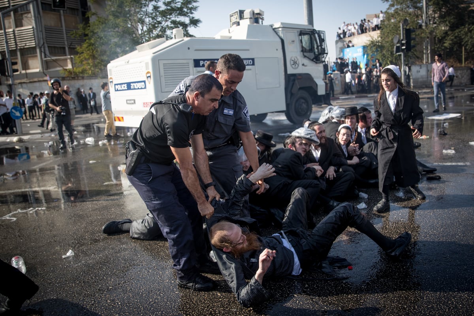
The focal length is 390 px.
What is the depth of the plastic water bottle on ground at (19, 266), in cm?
377.0
